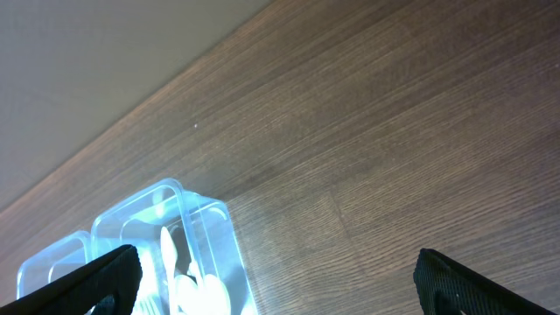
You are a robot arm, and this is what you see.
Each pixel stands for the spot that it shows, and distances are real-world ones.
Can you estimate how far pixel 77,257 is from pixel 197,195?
17.2 centimeters
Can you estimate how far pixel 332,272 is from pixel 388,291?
5.6 centimeters
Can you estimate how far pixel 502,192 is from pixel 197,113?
37.9 centimeters
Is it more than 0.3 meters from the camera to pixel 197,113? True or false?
True
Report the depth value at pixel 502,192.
25.7 centimeters
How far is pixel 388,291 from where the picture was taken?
27.4 centimeters
